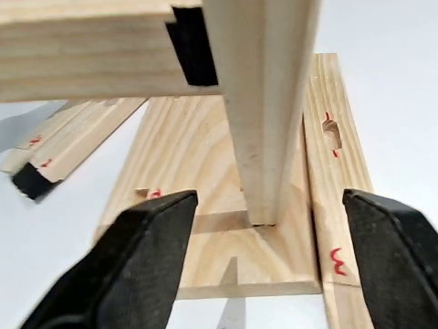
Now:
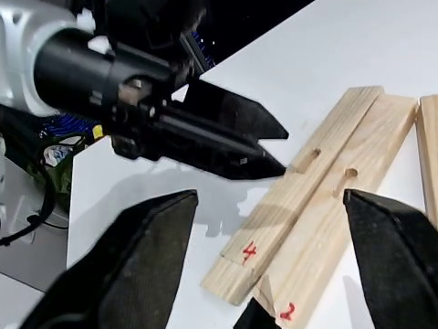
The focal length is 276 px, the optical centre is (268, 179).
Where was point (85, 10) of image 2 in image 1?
out of view
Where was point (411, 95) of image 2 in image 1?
hidden
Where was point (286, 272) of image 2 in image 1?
[56, 144]
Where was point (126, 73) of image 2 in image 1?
out of view
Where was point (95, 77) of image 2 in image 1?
out of view
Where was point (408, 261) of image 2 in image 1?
on the gripper
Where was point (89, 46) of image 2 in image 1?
out of view
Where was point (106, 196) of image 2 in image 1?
out of view
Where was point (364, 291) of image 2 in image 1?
on the gripper
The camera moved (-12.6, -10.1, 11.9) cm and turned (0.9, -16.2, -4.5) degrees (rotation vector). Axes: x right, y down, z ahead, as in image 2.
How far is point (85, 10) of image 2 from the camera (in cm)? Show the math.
In image 1: out of view, so can't triangulate
Estimated depth ≈ 16.6 cm
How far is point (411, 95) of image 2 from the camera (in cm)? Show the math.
In image 1: hidden, so can't triangulate
Estimated depth ≈ 27.8 cm
